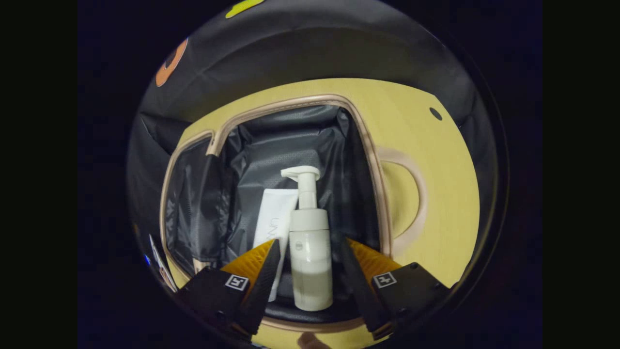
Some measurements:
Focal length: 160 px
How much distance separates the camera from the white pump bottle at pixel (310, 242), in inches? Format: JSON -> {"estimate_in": 5.1}
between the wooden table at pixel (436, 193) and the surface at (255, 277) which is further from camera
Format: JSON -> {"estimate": "wooden table at pixel (436, 193)"}
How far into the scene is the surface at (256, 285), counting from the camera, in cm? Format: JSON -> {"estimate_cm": 6.5}
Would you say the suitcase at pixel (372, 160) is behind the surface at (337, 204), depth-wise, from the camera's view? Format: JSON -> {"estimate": false}
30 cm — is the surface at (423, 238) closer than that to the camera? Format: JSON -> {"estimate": true}
